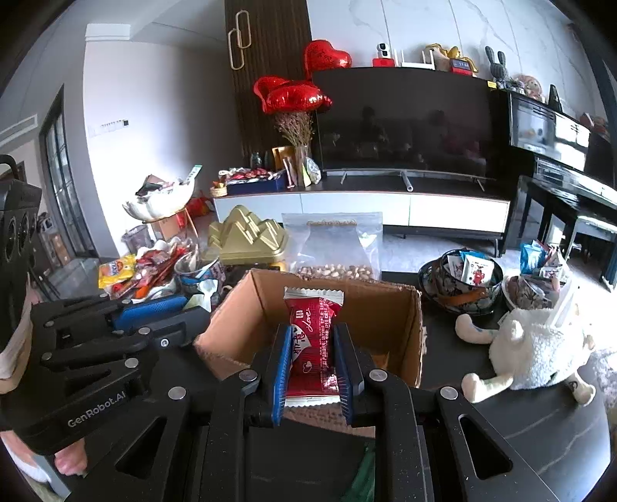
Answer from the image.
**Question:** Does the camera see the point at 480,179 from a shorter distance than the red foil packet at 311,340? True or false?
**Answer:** false

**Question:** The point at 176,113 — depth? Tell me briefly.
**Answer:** The point at 176,113 lies at roughly 205.3 cm from the camera.

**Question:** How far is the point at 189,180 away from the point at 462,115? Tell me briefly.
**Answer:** Measured point to point, the point at 189,180 and the point at 462,115 are 157.4 cm apart.

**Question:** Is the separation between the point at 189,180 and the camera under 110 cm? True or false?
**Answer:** true

